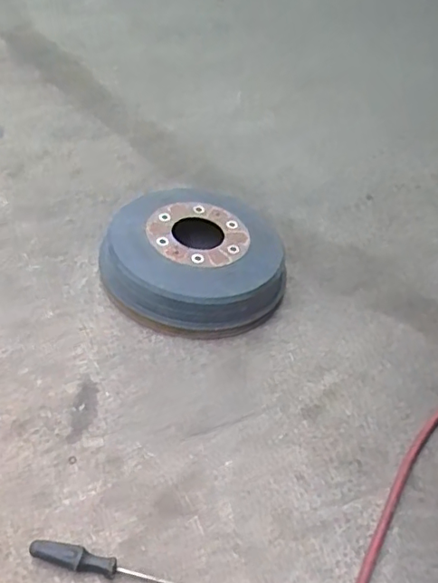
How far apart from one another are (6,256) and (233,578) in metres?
0.671

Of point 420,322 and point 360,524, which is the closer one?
point 360,524

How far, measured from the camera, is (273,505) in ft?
2.445

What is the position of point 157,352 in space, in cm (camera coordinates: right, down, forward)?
(-9.9, 9.8, 90.9)

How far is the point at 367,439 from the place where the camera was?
2.788 feet

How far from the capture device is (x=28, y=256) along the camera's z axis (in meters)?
1.031

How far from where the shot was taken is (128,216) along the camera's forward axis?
103.1cm

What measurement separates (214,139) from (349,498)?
887 mm

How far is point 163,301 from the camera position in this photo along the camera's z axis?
0.915 metres

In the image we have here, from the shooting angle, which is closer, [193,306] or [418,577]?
[418,577]

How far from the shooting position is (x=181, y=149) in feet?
4.385

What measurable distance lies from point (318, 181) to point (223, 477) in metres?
0.773

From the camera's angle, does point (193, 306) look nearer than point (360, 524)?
No

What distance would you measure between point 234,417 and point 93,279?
0.363m

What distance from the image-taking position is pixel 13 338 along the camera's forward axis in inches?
35.13

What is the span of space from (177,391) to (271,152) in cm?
70.6

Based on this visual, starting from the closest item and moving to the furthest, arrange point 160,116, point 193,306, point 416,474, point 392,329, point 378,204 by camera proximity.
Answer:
point 416,474 → point 193,306 → point 392,329 → point 378,204 → point 160,116

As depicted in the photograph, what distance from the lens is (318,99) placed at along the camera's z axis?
63.94 inches

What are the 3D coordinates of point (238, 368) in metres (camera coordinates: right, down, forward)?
(0.030, 0.123, 0.914)

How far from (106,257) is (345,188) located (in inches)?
23.64

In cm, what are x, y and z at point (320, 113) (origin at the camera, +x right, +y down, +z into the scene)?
(26.4, -46.4, 156.4)

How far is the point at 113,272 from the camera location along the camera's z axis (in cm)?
93.8

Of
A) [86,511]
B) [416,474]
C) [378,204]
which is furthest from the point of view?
[378,204]
